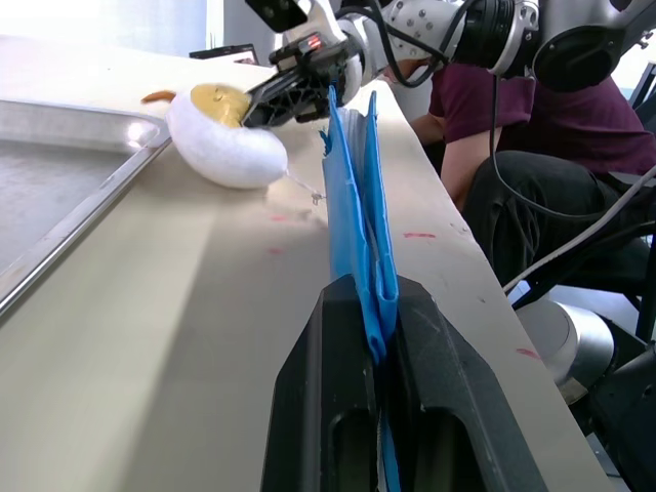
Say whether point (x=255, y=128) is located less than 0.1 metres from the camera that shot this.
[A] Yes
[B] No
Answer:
[B] No
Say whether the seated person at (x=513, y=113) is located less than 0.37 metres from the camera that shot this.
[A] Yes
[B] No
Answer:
[B] No
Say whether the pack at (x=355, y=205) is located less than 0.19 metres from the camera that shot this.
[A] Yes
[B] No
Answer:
[A] Yes
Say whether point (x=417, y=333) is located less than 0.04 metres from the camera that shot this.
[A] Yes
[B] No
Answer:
[B] No
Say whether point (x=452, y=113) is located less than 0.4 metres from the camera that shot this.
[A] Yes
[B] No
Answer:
[B] No
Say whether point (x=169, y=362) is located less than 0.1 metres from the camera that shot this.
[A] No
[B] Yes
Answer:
[A] No
